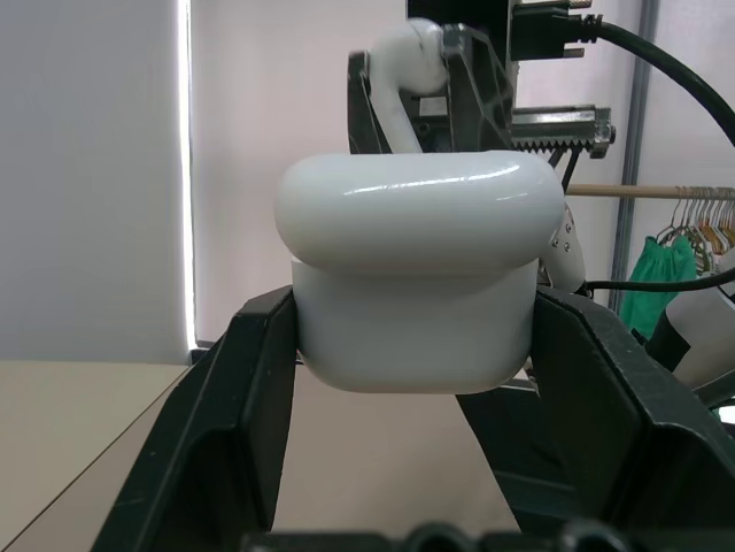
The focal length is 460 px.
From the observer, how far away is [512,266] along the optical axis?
7.9 cm

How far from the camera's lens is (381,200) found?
0.07m

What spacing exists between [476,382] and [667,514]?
0.04 meters

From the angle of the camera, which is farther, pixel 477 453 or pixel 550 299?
pixel 477 453

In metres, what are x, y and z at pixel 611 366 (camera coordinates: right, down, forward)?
(0.036, 0.013, 0.066)

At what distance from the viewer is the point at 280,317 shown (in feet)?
0.28

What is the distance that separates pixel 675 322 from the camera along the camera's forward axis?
1.033 ft

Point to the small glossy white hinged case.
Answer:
(412,276)

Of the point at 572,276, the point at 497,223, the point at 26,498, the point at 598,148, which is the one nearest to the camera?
the point at 497,223

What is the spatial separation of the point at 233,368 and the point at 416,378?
4.0 centimetres

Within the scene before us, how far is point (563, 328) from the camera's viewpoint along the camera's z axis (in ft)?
0.27

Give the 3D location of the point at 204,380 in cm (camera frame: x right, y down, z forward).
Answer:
(-2.4, 1.5, 6.6)

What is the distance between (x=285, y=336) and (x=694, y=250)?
124.4 centimetres

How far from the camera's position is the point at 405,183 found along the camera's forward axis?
0.07m

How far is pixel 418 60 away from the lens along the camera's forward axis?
96mm

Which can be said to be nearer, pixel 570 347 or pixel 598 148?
pixel 570 347

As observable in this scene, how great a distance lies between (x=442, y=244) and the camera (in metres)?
0.07
